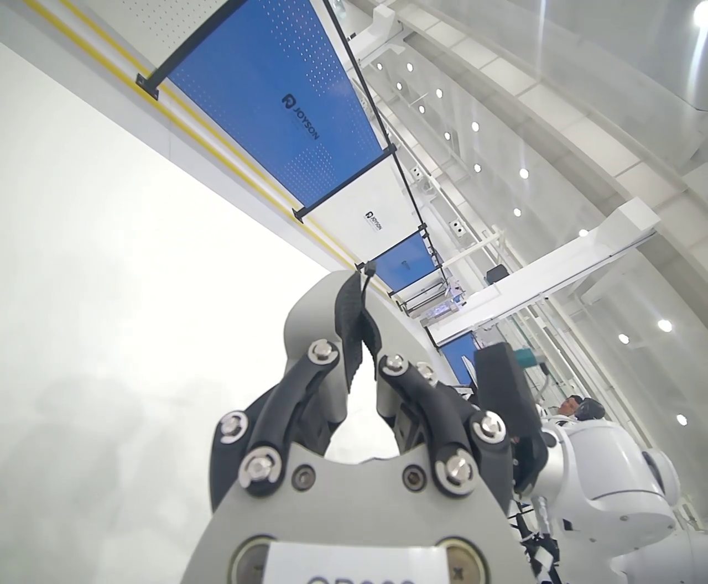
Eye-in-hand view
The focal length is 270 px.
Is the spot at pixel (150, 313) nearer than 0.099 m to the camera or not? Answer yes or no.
no
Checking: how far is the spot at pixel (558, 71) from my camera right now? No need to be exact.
393 cm, roughly.
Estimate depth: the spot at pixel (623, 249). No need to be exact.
It's roughly 361 cm from the lens.
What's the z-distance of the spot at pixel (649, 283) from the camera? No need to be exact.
The depth is 381 cm.
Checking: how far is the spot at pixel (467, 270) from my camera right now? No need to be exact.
Looks like 600 cm.
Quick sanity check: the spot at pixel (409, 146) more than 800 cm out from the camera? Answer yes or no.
no
